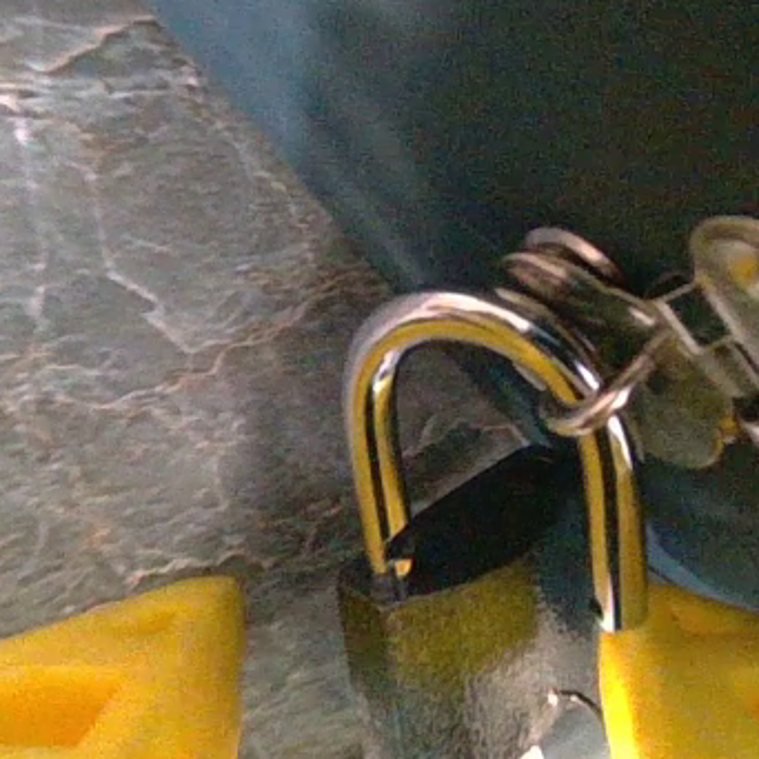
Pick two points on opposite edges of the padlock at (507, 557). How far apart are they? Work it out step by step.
Physical span ≈ 2.6 cm
Edge pixels: (365, 557), (642, 557)
Span in pixels = 642 - 365 = 277 px
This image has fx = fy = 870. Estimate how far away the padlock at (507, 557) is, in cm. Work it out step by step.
Distance from the camera = focal length * physical span / span in pixels = 870 * 2.6 / 277 = 8.2 cm
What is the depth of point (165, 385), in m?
0.095
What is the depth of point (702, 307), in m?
0.060
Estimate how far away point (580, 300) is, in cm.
6.7
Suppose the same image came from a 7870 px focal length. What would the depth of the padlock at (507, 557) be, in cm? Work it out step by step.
Distance from the camera = focal length * physical span / span in pixels = 7870 * 2.6 / 277 = 73.9 cm
